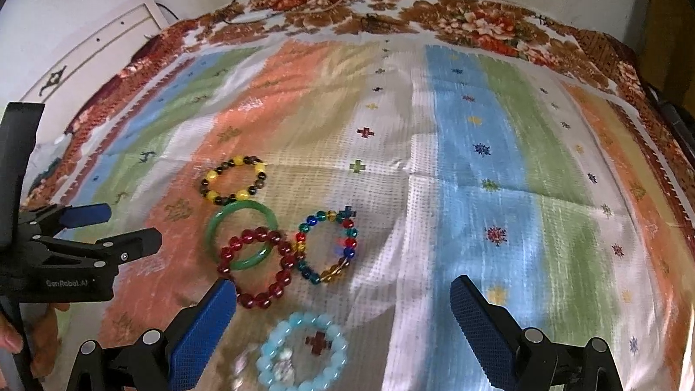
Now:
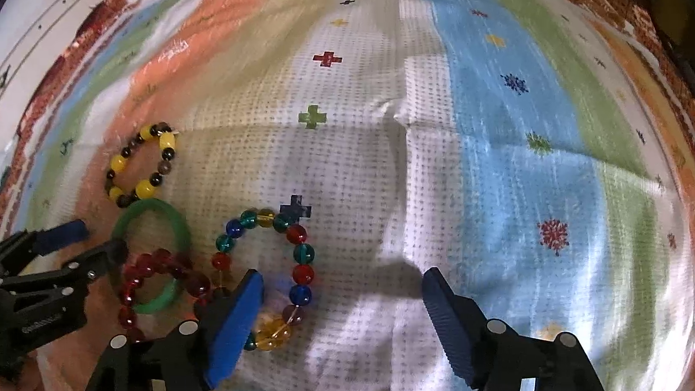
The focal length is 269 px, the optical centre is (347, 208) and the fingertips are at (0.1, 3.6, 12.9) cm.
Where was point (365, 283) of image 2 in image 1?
[383, 249]
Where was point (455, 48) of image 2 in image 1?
[444, 128]
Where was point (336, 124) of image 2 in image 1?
[370, 171]
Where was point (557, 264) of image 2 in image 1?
[497, 250]
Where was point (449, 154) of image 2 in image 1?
[432, 190]
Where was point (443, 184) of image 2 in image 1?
[428, 204]
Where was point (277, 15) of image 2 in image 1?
[329, 93]
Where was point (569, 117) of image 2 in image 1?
[518, 170]
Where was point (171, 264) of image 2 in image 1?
[268, 236]
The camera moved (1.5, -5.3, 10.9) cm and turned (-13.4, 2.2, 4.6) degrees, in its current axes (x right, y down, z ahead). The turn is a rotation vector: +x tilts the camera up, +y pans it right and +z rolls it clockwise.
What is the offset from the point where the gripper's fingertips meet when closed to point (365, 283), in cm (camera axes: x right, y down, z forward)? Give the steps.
In image 1: (383, 249)
Lens distortion: small
With the camera's turn undone = (383, 249) rotated by (13.4, -2.2, -4.6) degrees = (373, 183)
Shift in y = 183 - 283 = -100 px
Pixels from centre = 183 - 208 = -25 px
Depth = (focal length * move down - pixels from centre * move ahead) / shift = (269 * (-5.3) - (-25) * 10.9) / (-100) = (-1425.7 - (-272.5)) / (-100) = -1153.2 / (-100) = 11.5 cm
Right of the camera = (x - centre x) * depth / focal length = (365 - 347) * 11.5 / 269 = 0.8 cm
Down from the camera = (y - centre y) * depth / focal length = (283 - 208) * 11.5 / 269 = 3.2 cm
Offset = (right, down, depth) - fingertips = (0.8, 3.2, 11.5) - (0.1, 3.6, 12.9) = (0.7, -0.4, -1.4) cm
Is that point where the fingertips would close? yes
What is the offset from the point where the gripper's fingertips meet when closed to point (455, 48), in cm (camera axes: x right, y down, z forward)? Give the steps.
In image 1: (444, 128)
Lens distortion: too large to triangulate
Depth by eye: about 17.1 cm
Right of the camera: about 8.5 cm
Down from the camera: about -12.6 cm
Offset = (right, down, depth) - fingertips = (8.5, -12.6, 17.1) - (0.1, 3.6, 12.9) = (8.4, -16.2, 4.2) cm
Is that point where the fingertips would close? no
